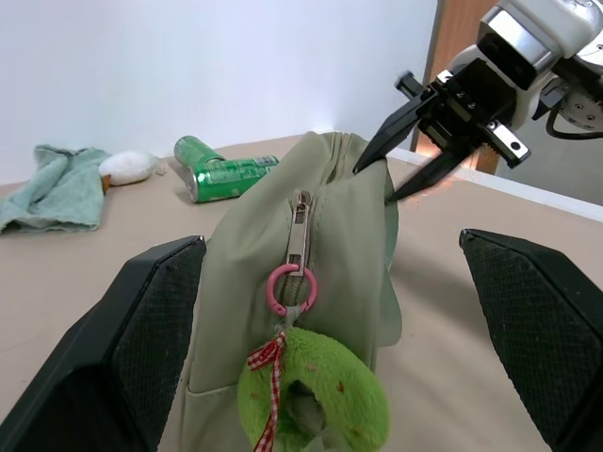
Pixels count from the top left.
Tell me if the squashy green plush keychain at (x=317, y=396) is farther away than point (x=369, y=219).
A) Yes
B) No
B
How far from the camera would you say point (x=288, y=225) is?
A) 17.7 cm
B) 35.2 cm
A
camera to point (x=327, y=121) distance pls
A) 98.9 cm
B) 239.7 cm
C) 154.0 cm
A
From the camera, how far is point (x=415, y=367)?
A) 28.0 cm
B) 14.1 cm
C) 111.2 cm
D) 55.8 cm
A
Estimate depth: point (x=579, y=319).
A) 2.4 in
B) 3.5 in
A
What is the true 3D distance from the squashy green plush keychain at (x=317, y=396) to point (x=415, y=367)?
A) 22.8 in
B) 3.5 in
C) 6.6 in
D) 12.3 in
C
